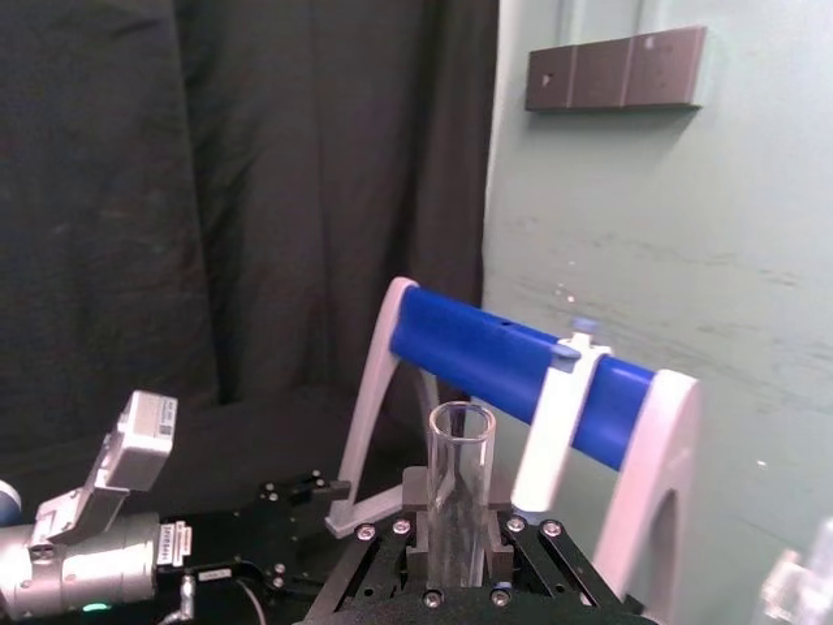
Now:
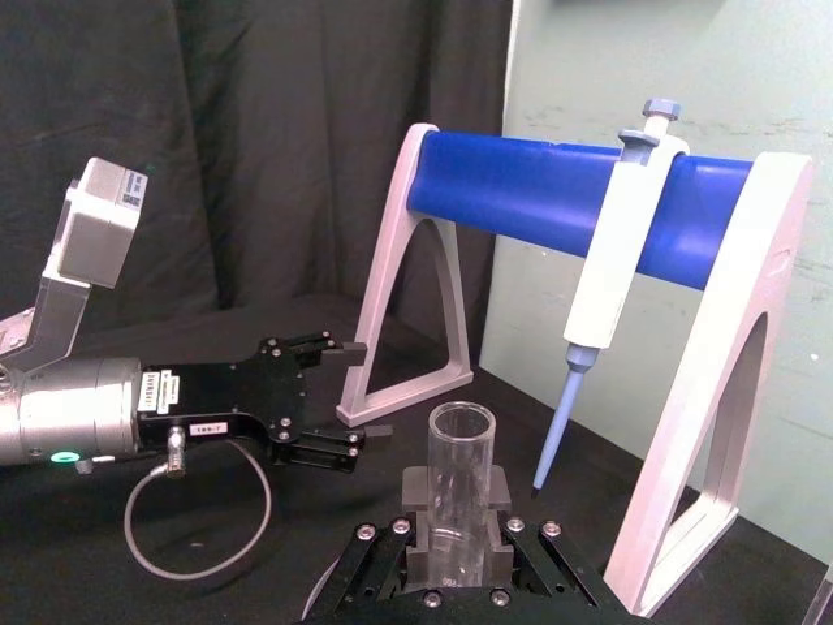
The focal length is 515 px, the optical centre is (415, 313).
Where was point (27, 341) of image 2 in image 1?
[75, 526]
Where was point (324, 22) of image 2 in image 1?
[322, 152]
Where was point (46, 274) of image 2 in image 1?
[97, 484]
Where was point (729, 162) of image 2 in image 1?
[638, 369]
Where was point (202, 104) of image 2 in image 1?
[211, 228]
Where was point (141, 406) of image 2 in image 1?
[159, 560]
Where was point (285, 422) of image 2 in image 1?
[279, 568]
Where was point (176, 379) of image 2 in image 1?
[188, 530]
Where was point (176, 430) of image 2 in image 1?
[188, 579]
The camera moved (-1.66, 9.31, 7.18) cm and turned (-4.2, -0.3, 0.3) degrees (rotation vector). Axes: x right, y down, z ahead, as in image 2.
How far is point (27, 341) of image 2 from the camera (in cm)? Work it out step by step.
Match in image 1: (75, 526)
Lens distortion: small
With the camera's turn undone = (75, 526) rotated by (4.2, 0.3, -0.3) degrees = (89, 484)
Shift in y = 484 - 341 = 143 px
Pixels from centre = 484 - 313 = 171 px
Depth = (focal length · move down - pixels from centre · move ahead) / shift = (515 · 9.31 - 171 · 7.18) / 143 = (4794.65 - 1227.78) / 143 = 3566.87 / 143 = 24.9 cm
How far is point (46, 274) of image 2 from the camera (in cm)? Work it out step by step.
Match in image 1: (97, 484)
Lens distortion: small
With the camera's turn undone = (97, 484) rotated by (4.2, 0.3, -0.3) degrees = (108, 444)
Shift in y = 444 - 274 = 170 px
Pixels from centre = 444 - 313 = 131 px
Depth = (focal length · move down - pixels from centre · move ahead) / shift = (515 · 9.31 - 131 · 7.18) / 170 = (4794.65 - 940.58) / 170 = 3854.07 / 170 = 22.7 cm
